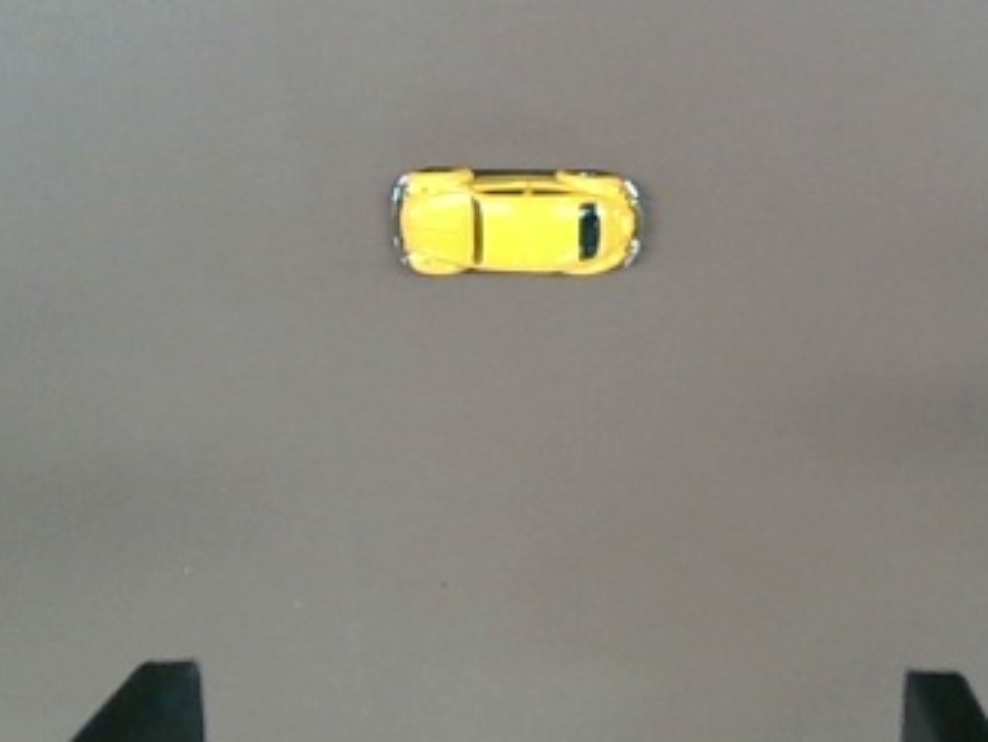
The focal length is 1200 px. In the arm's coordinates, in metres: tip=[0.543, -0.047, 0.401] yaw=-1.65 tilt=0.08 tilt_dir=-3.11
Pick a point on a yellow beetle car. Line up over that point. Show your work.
Yellow beetle car: at (466, 220)
Spot straight below the gripper: (600, 232)
Offset right in the image: about -0.059 m
Offset up in the image: about 0.006 m
Image right, in the arm's axes = (cos(yaw), sin(yaw)) = (cos(-1.65), sin(-1.65)) = (-0.079, -0.997)
Image up, in the arm's axes = (-sin(yaw), cos(yaw)) = (0.997, -0.079)
Move = offset right * image right + offset up * image up = -0.059 * (-0.079, -0.997) + 0.006 * (0.997, -0.079) = (0.011, 0.058) m
New position = tip + move = (0.543, -0.047) + (0.011, 0.058) = (0.554, 0.011) m
Distance to move = sqrt(0.011^2 + 0.058^2) = 0.059 m
Lined up before the move (within 0.02 m)? 0.059 >= 0.02, so no
